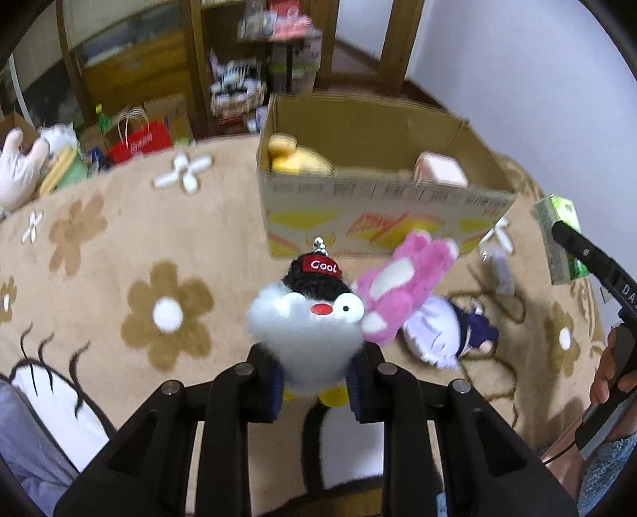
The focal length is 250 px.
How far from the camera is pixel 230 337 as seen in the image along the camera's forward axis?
0.207 metres

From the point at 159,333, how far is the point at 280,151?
21.1 cm

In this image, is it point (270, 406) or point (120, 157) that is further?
point (120, 157)

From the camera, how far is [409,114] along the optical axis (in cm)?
24.4

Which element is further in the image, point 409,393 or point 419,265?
point 419,265

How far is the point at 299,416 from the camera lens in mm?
178

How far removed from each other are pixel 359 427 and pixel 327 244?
0.173m

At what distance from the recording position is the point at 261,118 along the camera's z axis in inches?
37.64

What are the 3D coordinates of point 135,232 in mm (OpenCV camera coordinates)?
(-232, -35, 254)

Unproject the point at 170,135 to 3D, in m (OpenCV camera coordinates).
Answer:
(-0.611, -0.530, 0.810)

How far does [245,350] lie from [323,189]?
151 millimetres

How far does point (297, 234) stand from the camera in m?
0.217

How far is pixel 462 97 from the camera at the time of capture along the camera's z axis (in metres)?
1.141

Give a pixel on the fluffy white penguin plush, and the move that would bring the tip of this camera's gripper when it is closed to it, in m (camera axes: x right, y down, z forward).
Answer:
(306,326), offset (-0.003, -0.009, -0.039)

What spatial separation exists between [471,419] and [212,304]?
225mm

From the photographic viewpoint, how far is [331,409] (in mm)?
183

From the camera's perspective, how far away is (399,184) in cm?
16.4

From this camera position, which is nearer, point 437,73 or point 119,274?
point 119,274
